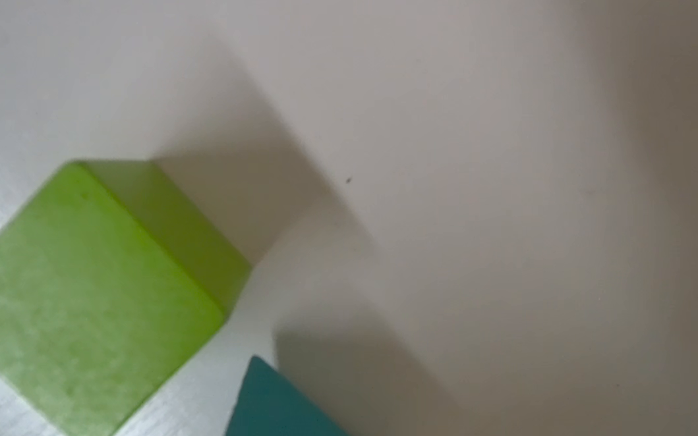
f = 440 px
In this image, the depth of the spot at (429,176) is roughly 10 cm.
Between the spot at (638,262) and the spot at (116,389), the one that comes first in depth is the spot at (116,389).
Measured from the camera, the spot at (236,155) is 9 cm away.
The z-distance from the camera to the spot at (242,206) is 9 cm.
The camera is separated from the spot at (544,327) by 11 cm.
